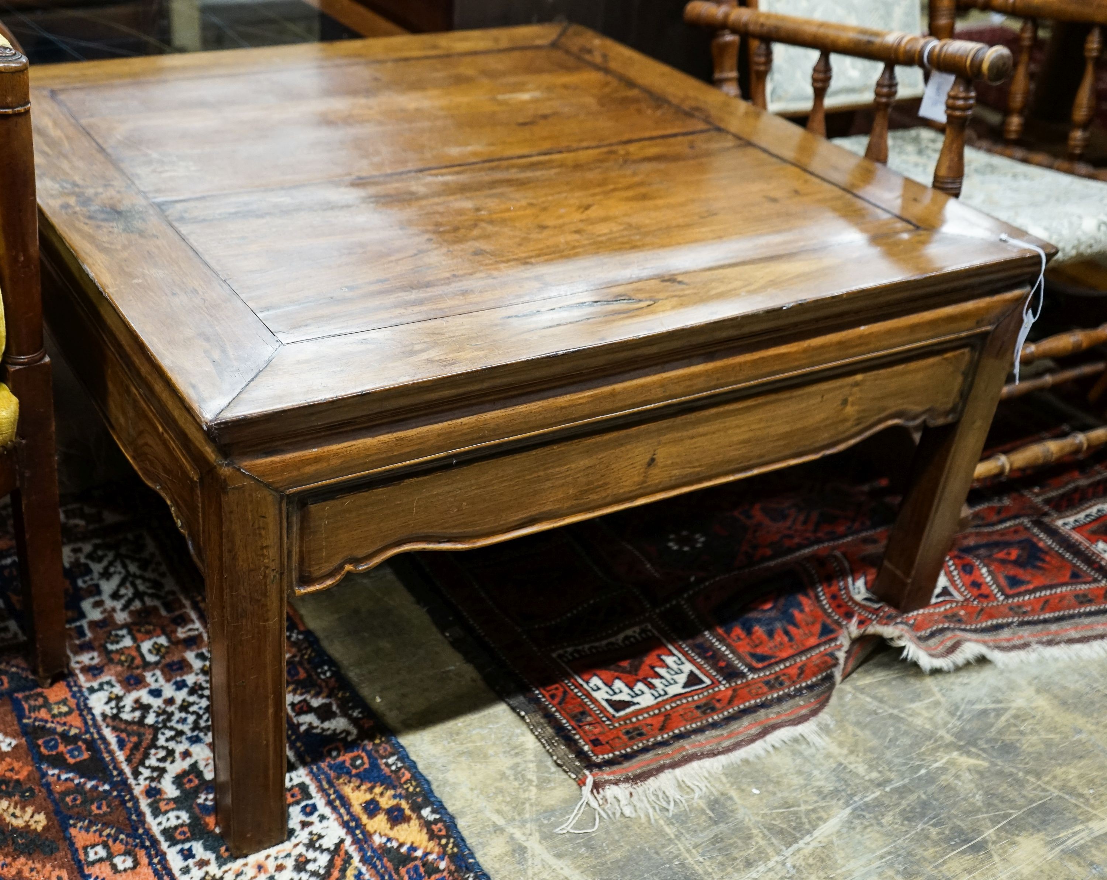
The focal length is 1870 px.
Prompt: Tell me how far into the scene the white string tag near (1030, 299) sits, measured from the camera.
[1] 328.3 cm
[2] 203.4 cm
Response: 2

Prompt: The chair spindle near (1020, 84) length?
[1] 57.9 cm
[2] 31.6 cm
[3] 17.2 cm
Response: 3

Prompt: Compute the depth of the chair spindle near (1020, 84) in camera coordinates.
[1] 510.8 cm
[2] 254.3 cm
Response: 2

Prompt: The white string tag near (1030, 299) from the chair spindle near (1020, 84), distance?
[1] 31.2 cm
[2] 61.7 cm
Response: 2

